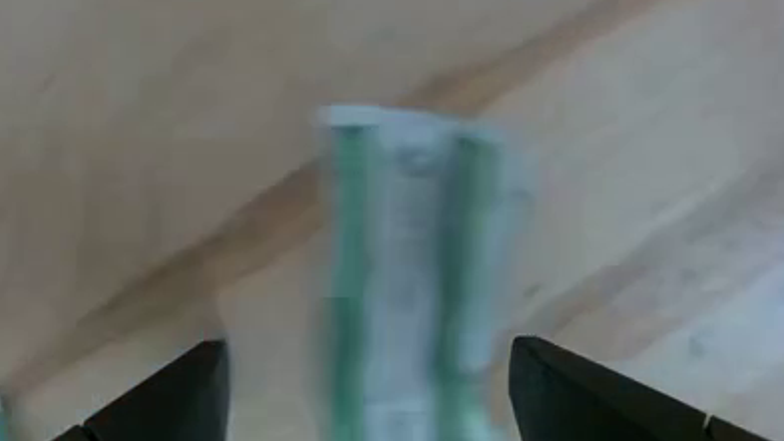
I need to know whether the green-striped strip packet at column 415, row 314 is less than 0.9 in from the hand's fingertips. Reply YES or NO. YES
